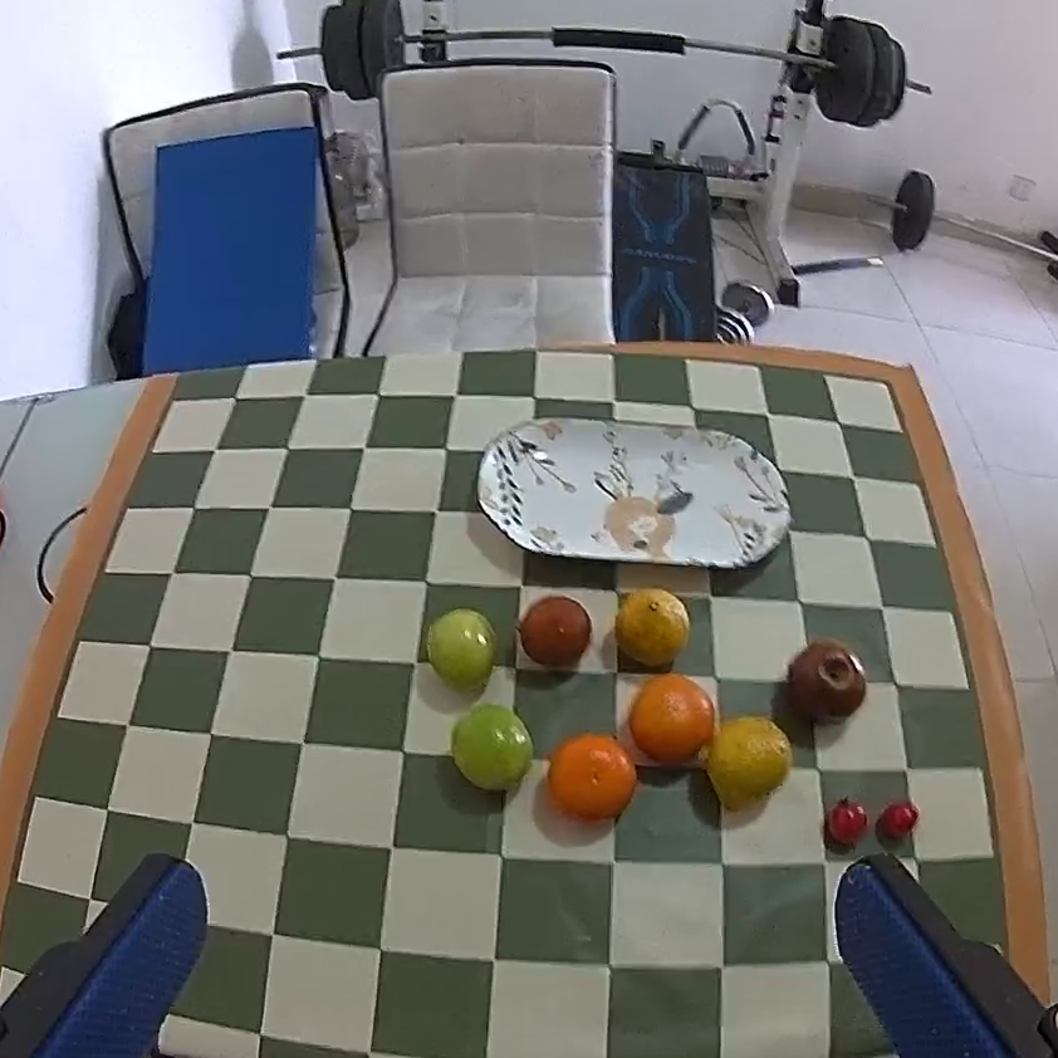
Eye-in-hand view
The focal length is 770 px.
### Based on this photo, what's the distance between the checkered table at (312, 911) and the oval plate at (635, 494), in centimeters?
45.0 centimeters.

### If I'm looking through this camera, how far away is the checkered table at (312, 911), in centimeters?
52.3 centimeters.

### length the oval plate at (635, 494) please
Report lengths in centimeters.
28.5 centimeters.

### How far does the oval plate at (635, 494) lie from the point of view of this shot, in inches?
27.2 inches.

